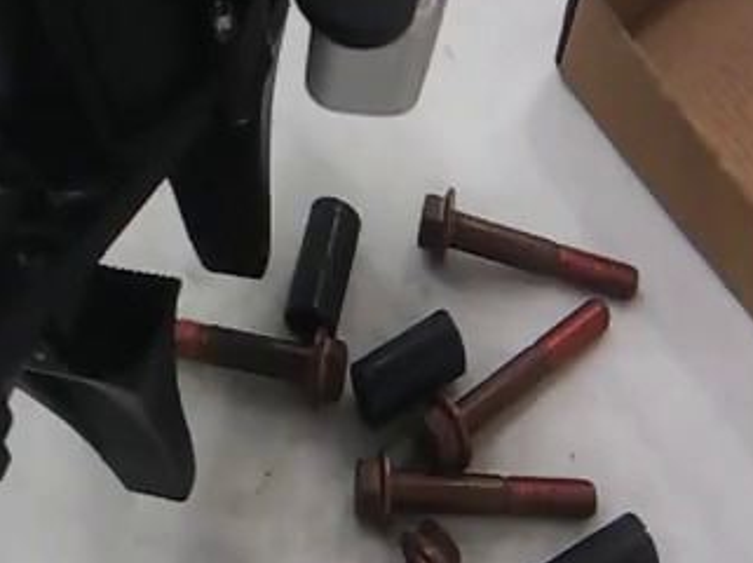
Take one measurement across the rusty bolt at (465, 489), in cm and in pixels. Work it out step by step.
Physical span ~ 6.2 cm
Edge pixels: (355, 489), (594, 489)
Span in pixels = 594 - 355 = 239 px
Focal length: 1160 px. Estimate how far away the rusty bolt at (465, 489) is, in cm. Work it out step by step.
Distance from the camera = focal length * physical span / span in pixels = 1160 * 6.2 / 239 = 30.1 cm
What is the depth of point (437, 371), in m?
0.308
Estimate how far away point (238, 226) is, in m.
0.284
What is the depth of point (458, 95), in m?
0.359
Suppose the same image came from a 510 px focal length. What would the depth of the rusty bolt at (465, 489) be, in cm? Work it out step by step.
Distance from the camera = focal length * physical span / span in pixels = 510 * 6.2 / 239 = 13.2 cm
